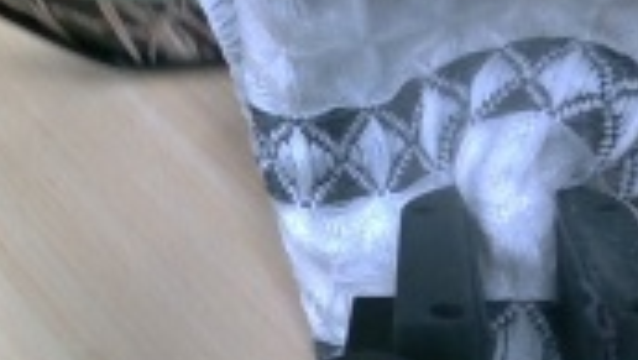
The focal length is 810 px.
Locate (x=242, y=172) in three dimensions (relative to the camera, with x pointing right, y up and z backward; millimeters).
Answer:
(-13, 1, -145)

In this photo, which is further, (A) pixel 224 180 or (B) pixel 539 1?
(A) pixel 224 180

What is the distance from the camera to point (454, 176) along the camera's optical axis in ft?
0.329

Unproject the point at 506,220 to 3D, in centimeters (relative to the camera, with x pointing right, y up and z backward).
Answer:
(2.2, -0.5, -9.4)

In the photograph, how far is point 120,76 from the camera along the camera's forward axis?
0.158 metres

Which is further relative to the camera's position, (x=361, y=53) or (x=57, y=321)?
(x=57, y=321)

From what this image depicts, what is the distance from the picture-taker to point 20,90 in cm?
16.3

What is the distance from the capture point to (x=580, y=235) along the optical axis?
0.086m

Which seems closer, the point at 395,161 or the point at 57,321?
the point at 395,161

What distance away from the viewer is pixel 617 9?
0.309ft

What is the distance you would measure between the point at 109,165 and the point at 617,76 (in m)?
0.094

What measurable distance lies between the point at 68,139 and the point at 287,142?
6.6cm

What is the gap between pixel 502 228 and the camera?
94mm

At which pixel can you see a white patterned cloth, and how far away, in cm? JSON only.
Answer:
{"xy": [495, 79], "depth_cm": 9.8}

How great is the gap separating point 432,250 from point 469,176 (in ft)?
0.047

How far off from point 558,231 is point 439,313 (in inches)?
0.82

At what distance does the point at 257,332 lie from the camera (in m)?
0.135

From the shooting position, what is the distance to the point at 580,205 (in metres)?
0.092
